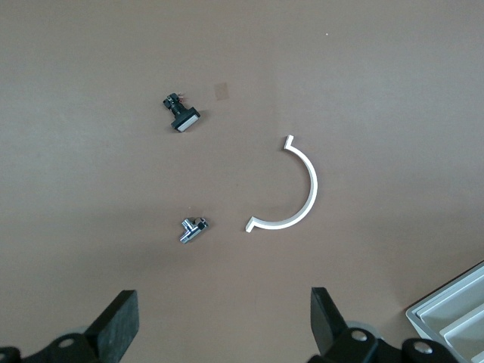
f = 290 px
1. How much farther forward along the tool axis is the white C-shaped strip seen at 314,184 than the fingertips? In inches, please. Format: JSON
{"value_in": 15.0}
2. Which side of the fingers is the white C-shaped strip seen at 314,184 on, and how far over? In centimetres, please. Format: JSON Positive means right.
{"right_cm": 13.8}
